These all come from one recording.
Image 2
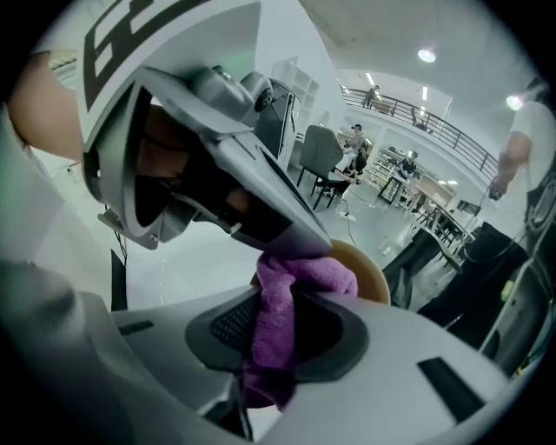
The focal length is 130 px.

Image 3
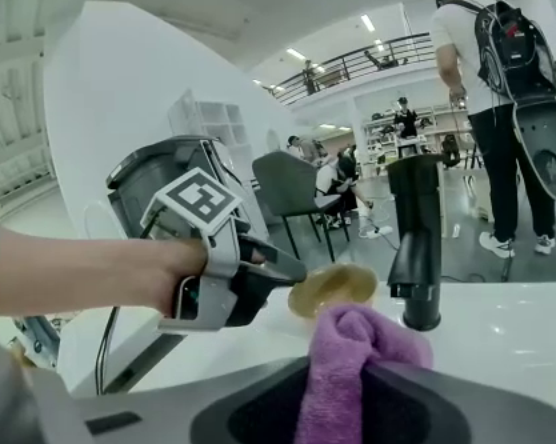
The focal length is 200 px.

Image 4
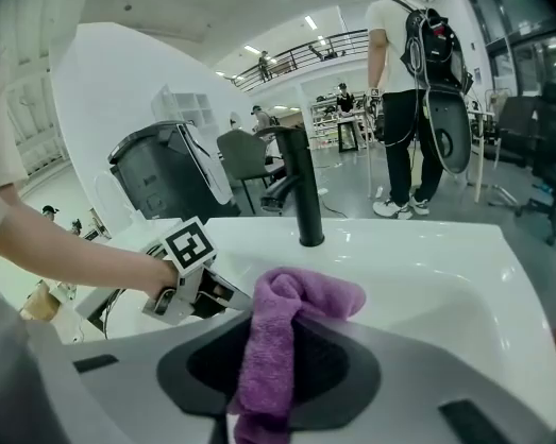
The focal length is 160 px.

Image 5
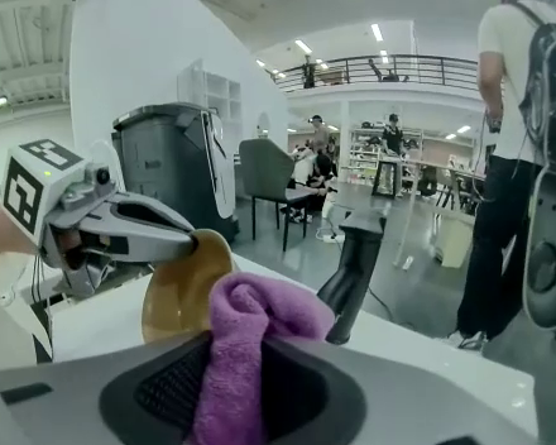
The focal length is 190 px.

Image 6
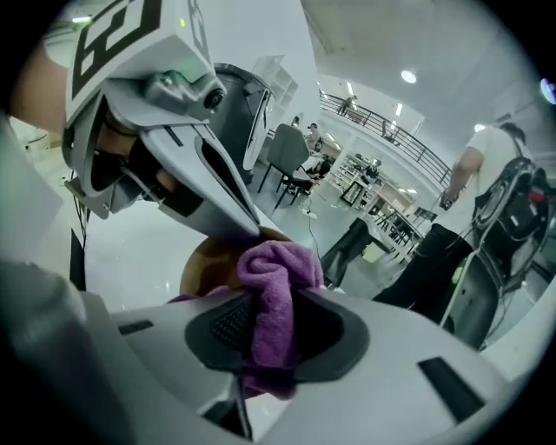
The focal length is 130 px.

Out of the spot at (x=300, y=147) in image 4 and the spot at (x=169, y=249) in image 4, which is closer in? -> spot at (x=169, y=249) in image 4
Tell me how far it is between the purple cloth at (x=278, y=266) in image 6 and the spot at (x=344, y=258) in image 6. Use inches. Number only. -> 5.0
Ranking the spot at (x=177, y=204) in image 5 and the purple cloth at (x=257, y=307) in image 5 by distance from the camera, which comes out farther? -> spot at (x=177, y=204) in image 5
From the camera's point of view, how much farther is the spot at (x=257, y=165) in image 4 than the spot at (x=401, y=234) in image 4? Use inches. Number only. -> 37.6
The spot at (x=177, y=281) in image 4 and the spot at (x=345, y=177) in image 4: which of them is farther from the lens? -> spot at (x=345, y=177) in image 4
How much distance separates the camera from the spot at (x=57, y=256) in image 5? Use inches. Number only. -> 3.7
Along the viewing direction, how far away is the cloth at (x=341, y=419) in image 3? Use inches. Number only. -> 2.5
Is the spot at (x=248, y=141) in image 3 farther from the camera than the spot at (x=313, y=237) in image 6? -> Yes
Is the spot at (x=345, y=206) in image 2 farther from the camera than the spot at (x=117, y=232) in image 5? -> Yes
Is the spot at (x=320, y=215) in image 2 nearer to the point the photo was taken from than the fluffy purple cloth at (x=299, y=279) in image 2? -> No
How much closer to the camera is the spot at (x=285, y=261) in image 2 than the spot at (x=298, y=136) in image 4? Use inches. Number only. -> 5.7
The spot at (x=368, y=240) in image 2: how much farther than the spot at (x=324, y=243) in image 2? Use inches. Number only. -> 43.5
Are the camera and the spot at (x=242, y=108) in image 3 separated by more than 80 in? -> Yes
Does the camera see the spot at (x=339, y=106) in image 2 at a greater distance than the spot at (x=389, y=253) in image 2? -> Yes
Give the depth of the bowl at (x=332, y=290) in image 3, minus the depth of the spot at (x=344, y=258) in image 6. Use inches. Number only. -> 3.5
